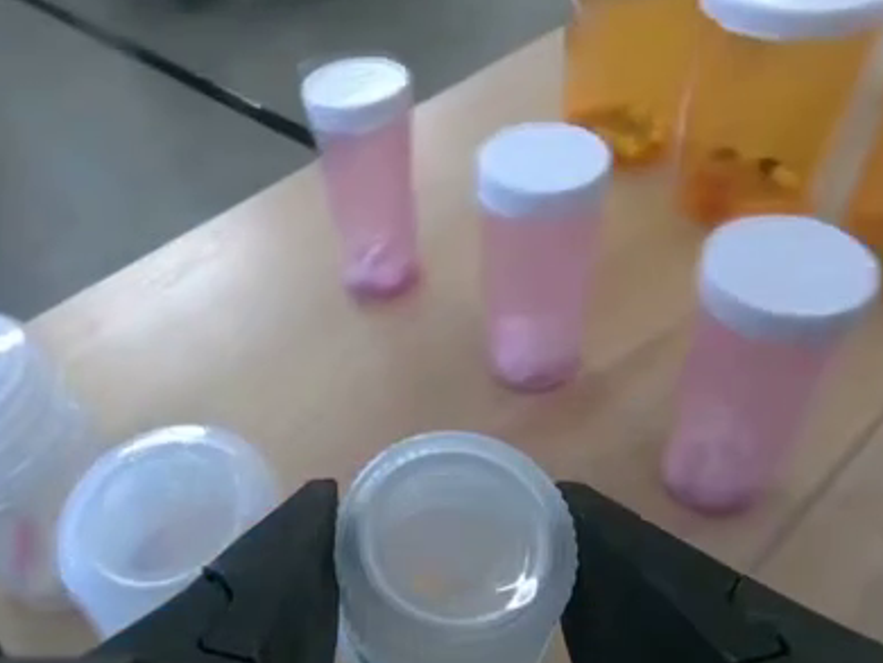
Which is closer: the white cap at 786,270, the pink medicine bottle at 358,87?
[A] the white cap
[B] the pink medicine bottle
[A]
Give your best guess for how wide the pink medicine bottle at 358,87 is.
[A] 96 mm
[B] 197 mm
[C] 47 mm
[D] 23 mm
[D]
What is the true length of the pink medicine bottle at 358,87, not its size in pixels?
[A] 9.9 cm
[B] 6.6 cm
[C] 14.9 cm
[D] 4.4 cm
[B]
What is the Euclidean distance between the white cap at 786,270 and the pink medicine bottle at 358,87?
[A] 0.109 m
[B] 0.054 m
[A]
